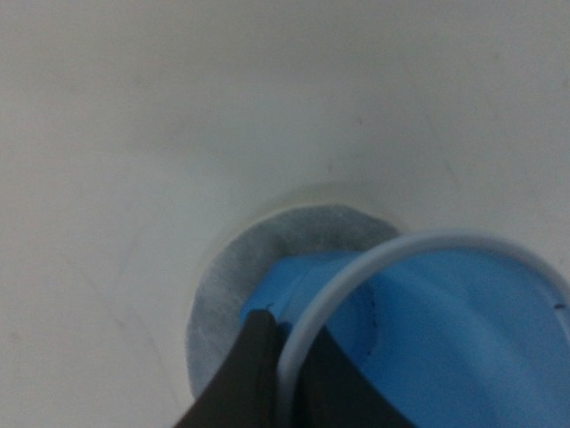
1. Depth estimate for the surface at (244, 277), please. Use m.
0.177 meters
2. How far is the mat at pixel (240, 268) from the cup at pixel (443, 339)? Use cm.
6.8 centimeters
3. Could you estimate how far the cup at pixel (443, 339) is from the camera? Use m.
0.168 meters
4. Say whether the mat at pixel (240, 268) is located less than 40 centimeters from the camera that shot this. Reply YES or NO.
YES
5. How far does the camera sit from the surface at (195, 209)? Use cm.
17.5 centimeters
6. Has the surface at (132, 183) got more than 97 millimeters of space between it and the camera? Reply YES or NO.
YES
